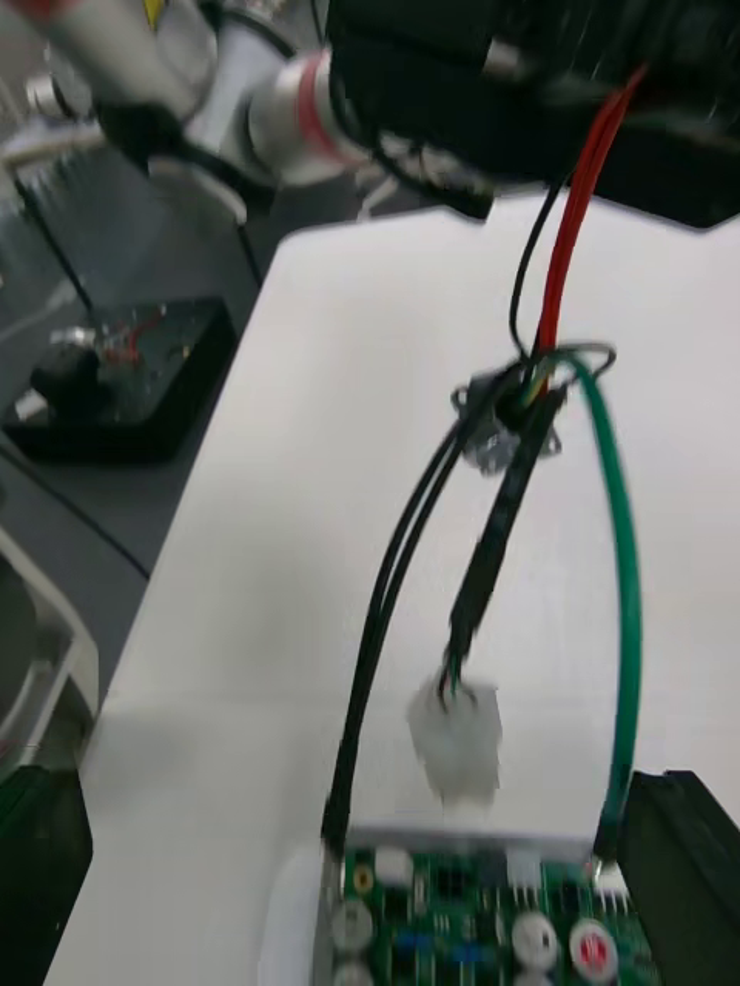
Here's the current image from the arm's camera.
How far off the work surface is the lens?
45.3 cm

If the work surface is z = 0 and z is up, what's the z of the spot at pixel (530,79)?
41.5 cm

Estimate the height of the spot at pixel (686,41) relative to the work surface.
41.6 cm

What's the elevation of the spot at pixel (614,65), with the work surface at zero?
41.5 cm

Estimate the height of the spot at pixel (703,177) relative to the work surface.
38.8 cm

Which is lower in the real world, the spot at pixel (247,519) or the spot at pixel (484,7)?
the spot at pixel (247,519)

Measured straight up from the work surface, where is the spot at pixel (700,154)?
39.4 cm

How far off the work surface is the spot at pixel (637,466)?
0.0 cm

